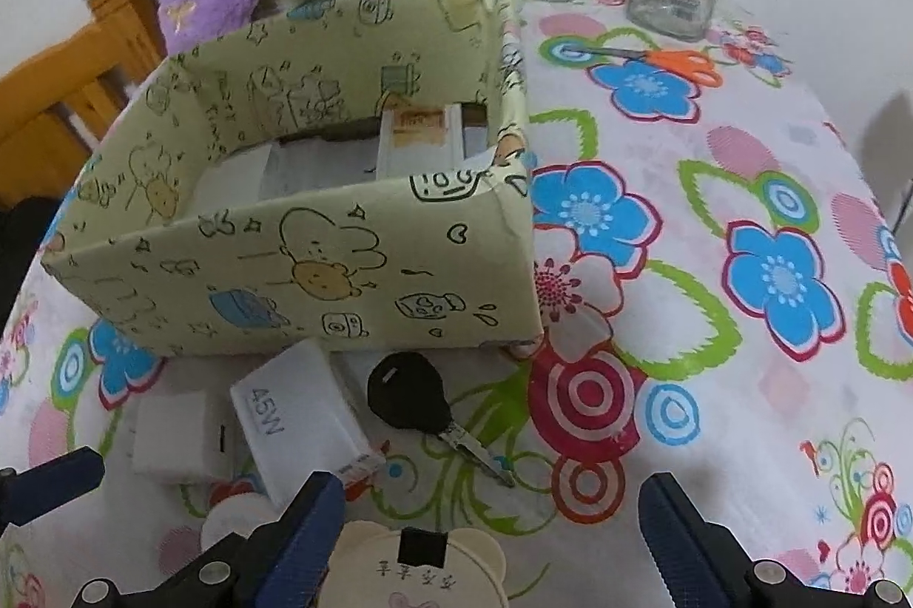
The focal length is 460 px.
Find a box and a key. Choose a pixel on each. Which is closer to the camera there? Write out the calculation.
Box: at (426, 258), depth ≈ 12.7 cm
Key: at (405, 388), depth ≈ 18.8 cm
Depths: 12.7 < 18.8
Closer: box
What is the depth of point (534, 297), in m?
0.151
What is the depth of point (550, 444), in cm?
17.9
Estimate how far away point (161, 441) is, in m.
0.160
